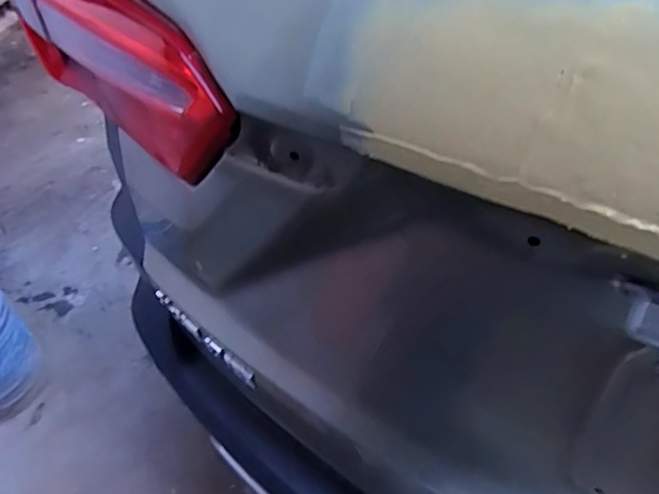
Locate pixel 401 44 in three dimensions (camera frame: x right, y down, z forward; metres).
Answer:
(0.036, -0.101, 0.279)

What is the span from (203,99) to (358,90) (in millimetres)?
126

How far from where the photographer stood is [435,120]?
0.28m

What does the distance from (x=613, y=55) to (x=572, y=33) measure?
0.02 m

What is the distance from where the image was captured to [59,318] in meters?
1.59

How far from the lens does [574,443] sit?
399mm

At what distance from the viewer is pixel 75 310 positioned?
1.62m

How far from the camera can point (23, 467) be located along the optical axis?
132.6 cm

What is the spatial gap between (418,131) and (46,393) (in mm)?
1465

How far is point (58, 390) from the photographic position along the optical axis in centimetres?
143.6

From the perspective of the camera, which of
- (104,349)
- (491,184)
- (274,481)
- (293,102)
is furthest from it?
(104,349)

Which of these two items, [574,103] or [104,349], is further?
[104,349]

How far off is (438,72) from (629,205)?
0.10 metres

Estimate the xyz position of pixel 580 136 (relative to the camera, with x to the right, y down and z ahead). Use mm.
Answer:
(106, -47, 243)

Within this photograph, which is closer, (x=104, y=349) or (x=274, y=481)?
(x=274, y=481)

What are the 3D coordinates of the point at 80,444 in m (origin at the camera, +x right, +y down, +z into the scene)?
(-0.636, 0.504, 1.368)

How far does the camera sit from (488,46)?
0.25 metres

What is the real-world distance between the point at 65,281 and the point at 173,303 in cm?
121.4

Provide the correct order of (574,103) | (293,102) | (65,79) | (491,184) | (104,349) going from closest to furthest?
1. (574,103)
2. (491,184)
3. (293,102)
4. (65,79)
5. (104,349)

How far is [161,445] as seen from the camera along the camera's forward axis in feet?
4.45

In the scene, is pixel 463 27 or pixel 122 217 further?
pixel 122 217

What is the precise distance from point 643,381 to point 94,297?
157.0 cm

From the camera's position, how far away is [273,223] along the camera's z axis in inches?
17.02
